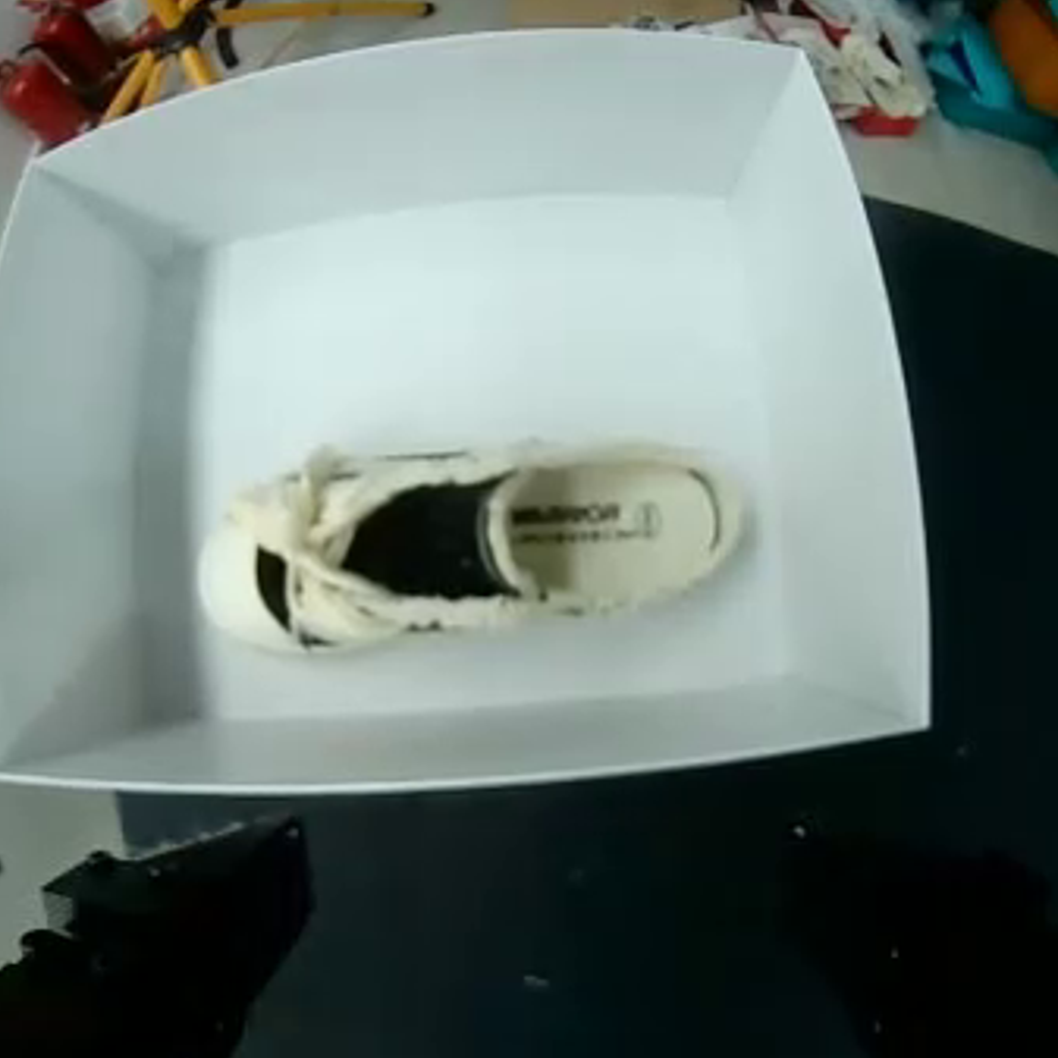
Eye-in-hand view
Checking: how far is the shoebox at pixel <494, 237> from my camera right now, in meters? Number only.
0.338
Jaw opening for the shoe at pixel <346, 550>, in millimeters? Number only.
68
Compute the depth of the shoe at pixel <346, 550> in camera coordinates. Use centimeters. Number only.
27.9
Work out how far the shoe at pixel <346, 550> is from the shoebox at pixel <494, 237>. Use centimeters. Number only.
20.3
